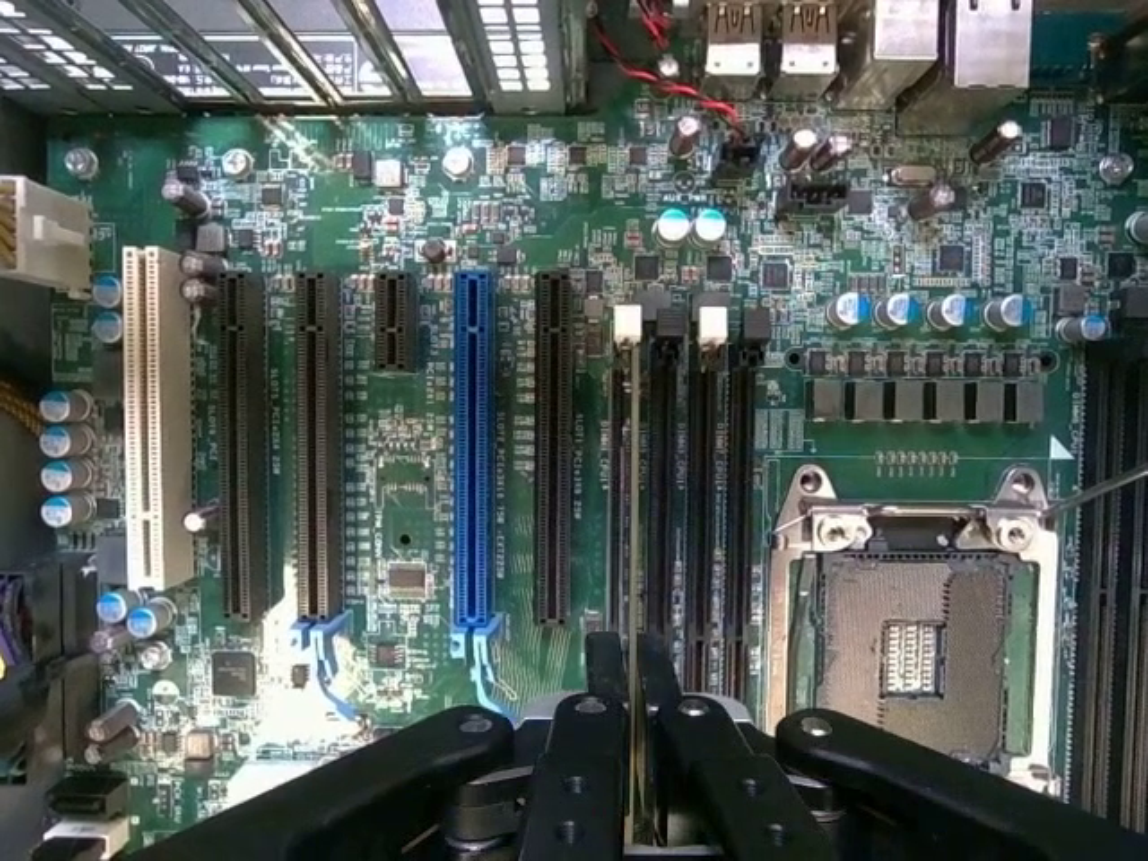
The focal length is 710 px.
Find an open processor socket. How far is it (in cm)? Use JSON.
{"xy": [906, 646], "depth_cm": 18.6}
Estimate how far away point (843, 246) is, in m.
0.183
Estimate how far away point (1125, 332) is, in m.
0.181
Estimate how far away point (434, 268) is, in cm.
18.7
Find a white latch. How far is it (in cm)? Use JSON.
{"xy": [625, 321], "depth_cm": 17.0}
